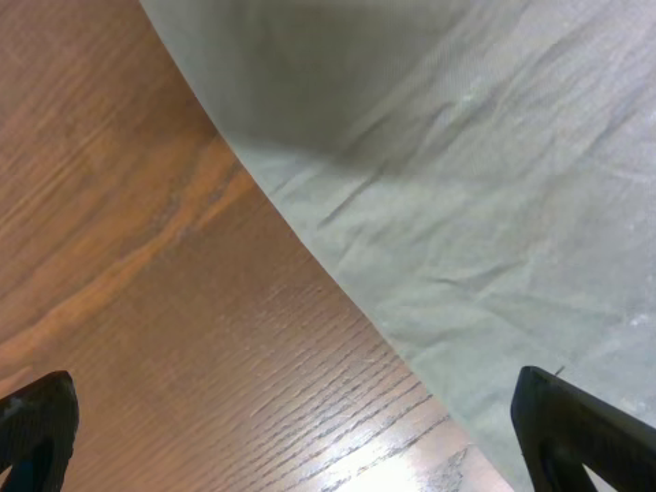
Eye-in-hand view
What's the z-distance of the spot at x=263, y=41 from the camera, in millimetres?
approximately 238 mm
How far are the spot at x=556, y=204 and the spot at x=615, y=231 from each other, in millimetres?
approximately 29 mm
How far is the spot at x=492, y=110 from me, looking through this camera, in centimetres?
approximately 21.2 cm
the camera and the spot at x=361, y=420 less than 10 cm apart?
nope
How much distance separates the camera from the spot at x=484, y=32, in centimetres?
approximately 20.2 cm
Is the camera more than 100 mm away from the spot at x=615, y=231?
yep
